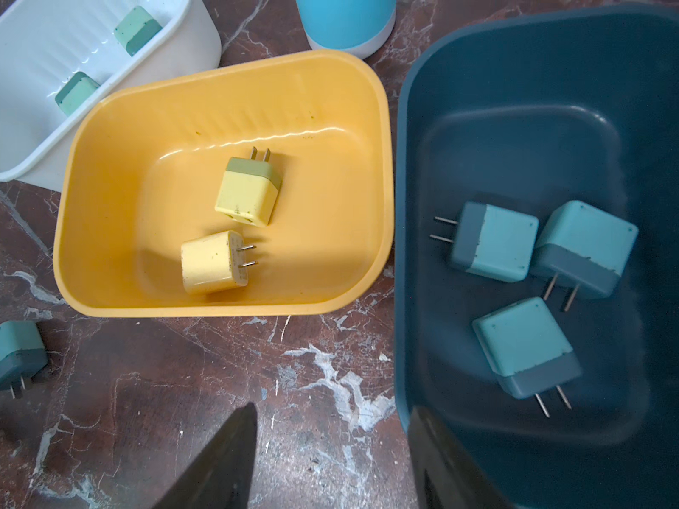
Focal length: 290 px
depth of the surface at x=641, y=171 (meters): 0.192
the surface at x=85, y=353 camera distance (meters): 0.258
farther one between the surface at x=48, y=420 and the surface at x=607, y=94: surface at x=48, y=420
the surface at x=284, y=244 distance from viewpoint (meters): 0.239
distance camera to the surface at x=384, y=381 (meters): 0.211
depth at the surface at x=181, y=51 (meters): 0.241
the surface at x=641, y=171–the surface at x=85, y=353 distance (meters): 0.459
